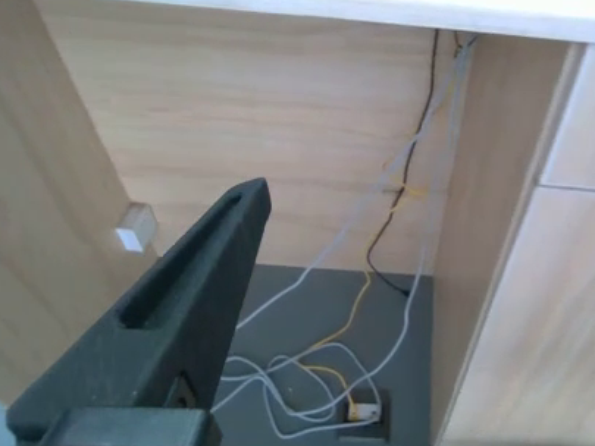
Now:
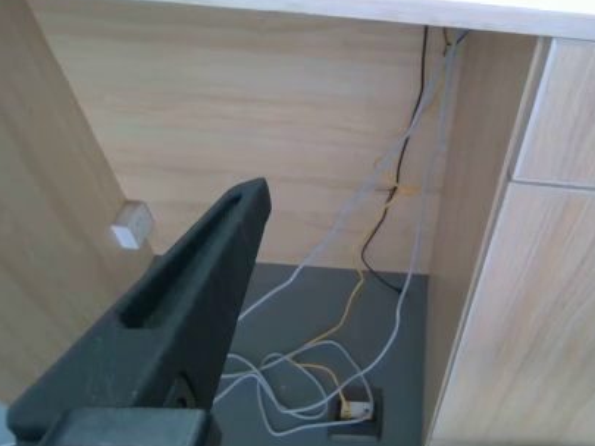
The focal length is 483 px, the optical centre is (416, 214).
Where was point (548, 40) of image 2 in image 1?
[583, 46]
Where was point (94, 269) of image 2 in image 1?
[99, 272]
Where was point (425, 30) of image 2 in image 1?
[437, 32]
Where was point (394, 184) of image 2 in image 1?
[401, 185]
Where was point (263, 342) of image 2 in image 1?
[270, 344]
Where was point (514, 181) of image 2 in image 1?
[542, 185]
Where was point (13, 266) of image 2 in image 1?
[20, 269]
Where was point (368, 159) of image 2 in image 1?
[375, 160]
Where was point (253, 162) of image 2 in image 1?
[258, 163]
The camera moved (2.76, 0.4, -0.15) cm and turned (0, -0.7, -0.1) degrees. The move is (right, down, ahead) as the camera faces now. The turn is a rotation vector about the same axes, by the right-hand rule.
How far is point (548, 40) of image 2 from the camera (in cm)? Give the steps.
Same point in image 1: (583, 46)
Lens distortion: small
Without the rotation = (583, 46) rotated by (0, 0.7, 0.1) degrees = (590, 46)
Parallax in x = 590 − 548 = 42 px
Pixels from centre = 590 − 416 = 174 px
Depth = (focal length × move right − pixels from centre × move ahead) ÷ parallax = (483 × 2.76 − 174 × (-0.15)) ÷ 42 = (1333.08 − (-26.1)) ÷ 42 = 1359.18 ÷ 42 = 32.4 cm
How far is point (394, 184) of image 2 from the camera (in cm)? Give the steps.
Same point in image 1: (401, 185)
Lens distortion: small
Without the rotation = (401, 185) rotated by (0, 0.7, 0.1) degrees = (407, 185)
Parallax in x = 407 − 394 = 13 px
Pixels from centre = 407 − 416 = -9 px
Depth = (focal length × move right − pixels from centre × move ahead) ÷ parallax = (483 × 2.76 − (-9) × (-0.15)) ÷ 13 = (1333.08 − 1.35) ÷ 13 = 1331.73 ÷ 13 = 102.4 cm
